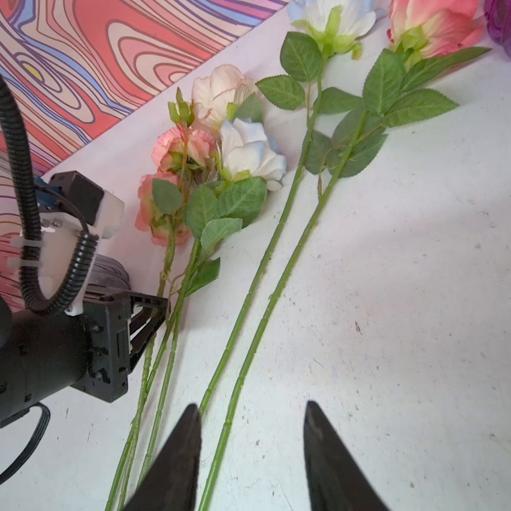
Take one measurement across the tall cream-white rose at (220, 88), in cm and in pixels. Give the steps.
Actual size ≈ 6.9 cm
Edge pixels: (196, 116), (238, 69)
Size in the image = √((238 - 196)² + (116 - 69)²) = 63 px
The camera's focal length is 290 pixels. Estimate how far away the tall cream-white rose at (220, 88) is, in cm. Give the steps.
Distance = focal length × actual size / size in the image = 290 × 6.9 / 63 = 31.8 cm
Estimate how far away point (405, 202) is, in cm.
22.0
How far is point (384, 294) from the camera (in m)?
0.21
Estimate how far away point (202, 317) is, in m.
0.29
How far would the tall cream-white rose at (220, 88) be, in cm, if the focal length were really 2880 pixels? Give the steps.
Distance = focal length × actual size / size in the image = 2880 × 6.9 / 63 = 315.4 cm
